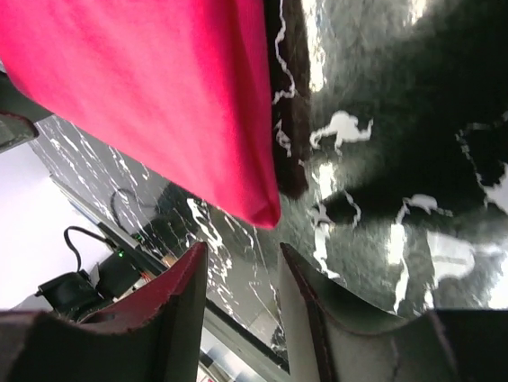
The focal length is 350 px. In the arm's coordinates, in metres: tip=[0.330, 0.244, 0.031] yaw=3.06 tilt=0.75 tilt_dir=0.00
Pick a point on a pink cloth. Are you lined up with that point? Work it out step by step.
Pink cloth: at (157, 68)
Spot straight below the gripper: (277, 215)
Error right in the picture ≈ -0.037 m
Error up in the picture ≈ 0.068 m
Picture right, in the arm's axes = (cos(yaw), sin(yaw)) = (cos(3.06), sin(3.06)) = (-0.997, 0.082)
Picture up, in the arm's axes = (-sin(yaw), cos(yaw)) = (-0.082, -0.997)
Move = error right × picture right + error up × picture up = -0.037 × (-0.997, 0.082) + 0.068 × (-0.082, -0.997) = (0.031, -0.071) m
Target = tip + move = (0.330, 0.244) + (0.031, -0.071) = (0.361, 0.173) m
Length of the move = √(0.031² + (-0.071)²) = 0.077 m
Lined up (within 0.02 m)? 0.077 ≥ 0.02, so no
